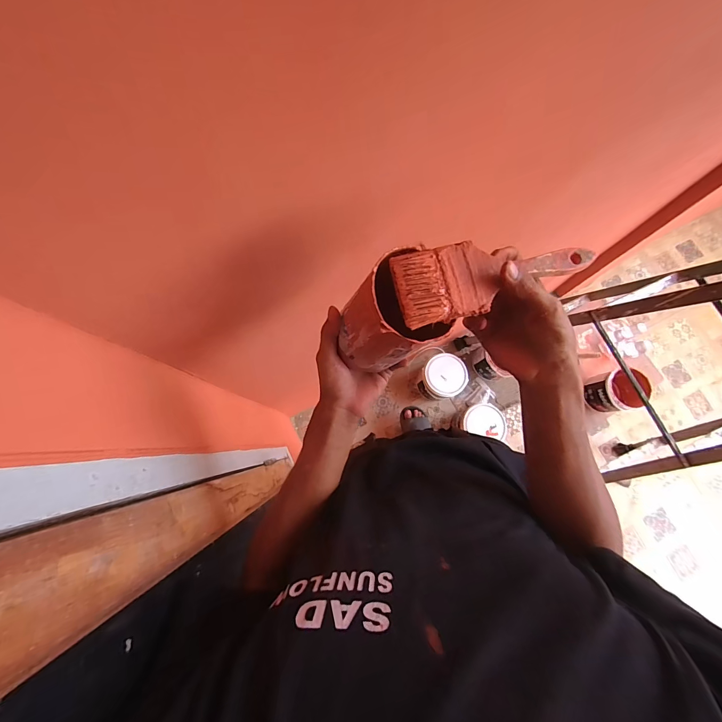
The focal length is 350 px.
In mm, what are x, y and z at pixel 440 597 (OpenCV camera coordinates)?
(53, 157, 230)

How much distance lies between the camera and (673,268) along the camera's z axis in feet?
5.773

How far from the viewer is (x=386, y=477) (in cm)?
40.0

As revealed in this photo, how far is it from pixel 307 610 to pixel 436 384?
1236 mm

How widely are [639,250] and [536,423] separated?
6.102 ft

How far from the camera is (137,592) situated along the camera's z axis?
0.874 ft

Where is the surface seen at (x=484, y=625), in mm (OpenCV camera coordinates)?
(75, 160, 210)

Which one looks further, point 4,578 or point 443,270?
point 443,270

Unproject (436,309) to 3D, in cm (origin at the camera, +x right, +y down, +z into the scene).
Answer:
(6.3, -4.3, 29.1)

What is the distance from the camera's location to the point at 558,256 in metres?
0.323

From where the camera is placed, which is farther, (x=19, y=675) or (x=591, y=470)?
(x=591, y=470)

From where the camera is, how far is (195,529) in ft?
1.231

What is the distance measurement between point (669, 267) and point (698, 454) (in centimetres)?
143.1

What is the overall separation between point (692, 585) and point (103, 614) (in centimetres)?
208.6

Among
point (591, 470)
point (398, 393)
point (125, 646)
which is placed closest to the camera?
point (125, 646)

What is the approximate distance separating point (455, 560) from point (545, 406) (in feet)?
0.562

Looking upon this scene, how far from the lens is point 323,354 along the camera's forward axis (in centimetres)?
38.4

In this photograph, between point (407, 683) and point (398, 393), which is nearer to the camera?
point (407, 683)

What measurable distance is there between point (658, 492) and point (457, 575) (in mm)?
1780

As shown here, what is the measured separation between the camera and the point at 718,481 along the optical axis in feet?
4.889

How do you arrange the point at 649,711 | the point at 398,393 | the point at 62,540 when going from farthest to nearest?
the point at 398,393 → the point at 62,540 → the point at 649,711

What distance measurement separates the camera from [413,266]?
0.294 meters

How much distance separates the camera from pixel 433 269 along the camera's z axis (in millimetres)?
297
